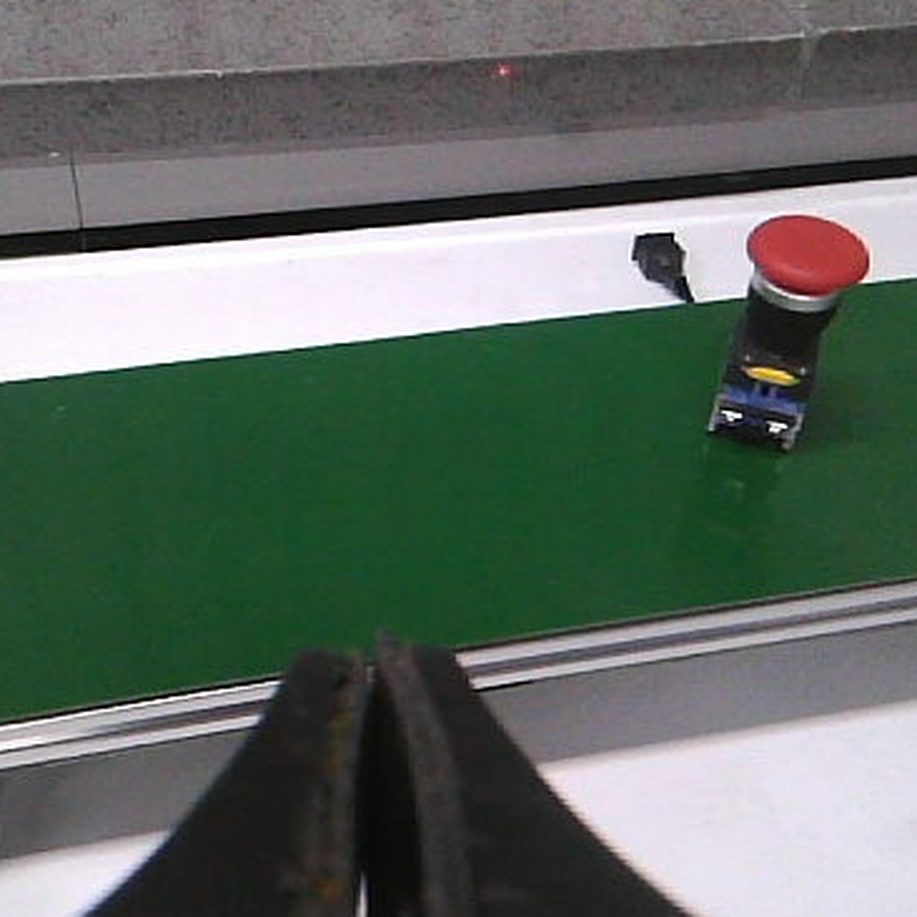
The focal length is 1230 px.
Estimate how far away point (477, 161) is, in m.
0.644
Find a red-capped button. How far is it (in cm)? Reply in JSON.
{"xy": [805, 254], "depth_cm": 39.1}
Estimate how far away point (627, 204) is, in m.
0.679
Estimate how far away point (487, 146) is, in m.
0.637
